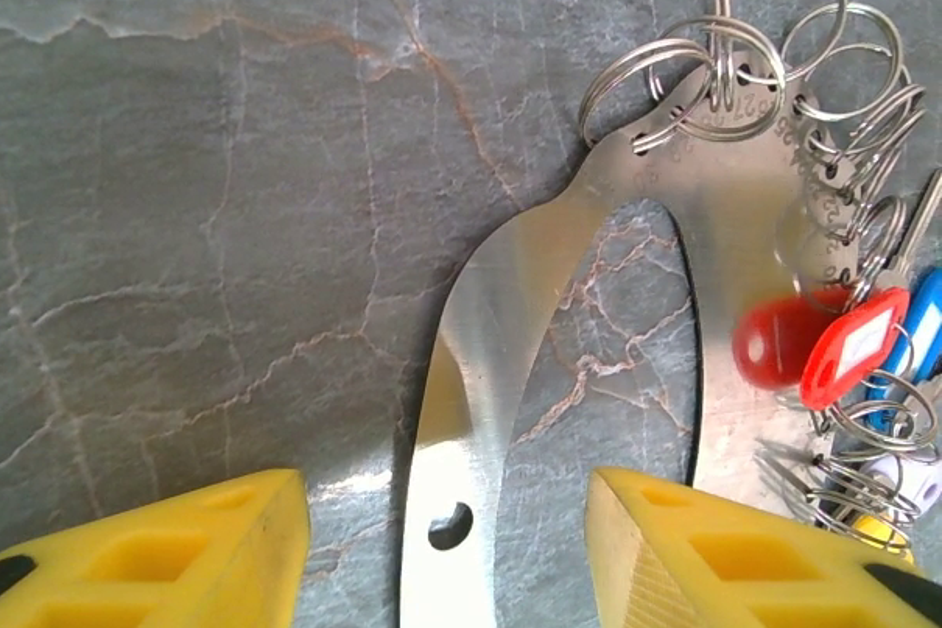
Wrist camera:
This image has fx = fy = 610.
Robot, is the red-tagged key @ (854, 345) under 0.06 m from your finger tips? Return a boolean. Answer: false
